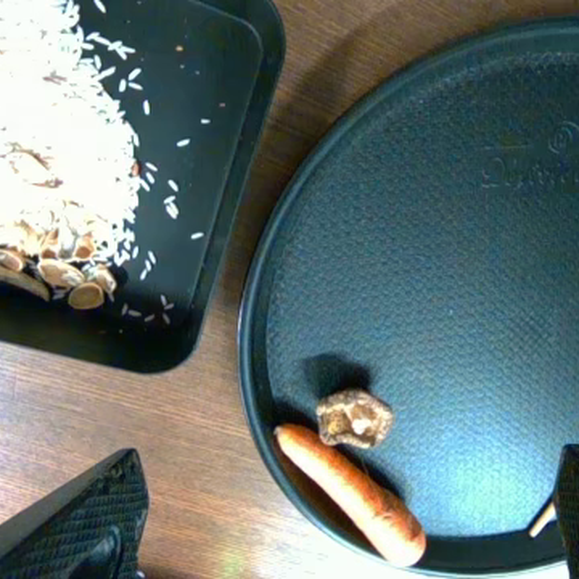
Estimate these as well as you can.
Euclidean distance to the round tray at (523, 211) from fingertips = 0.25 m.
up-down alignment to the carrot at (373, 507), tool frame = 0.19 m down.
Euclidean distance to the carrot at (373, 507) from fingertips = 0.25 m.
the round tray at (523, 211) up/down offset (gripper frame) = 0.02 m down.
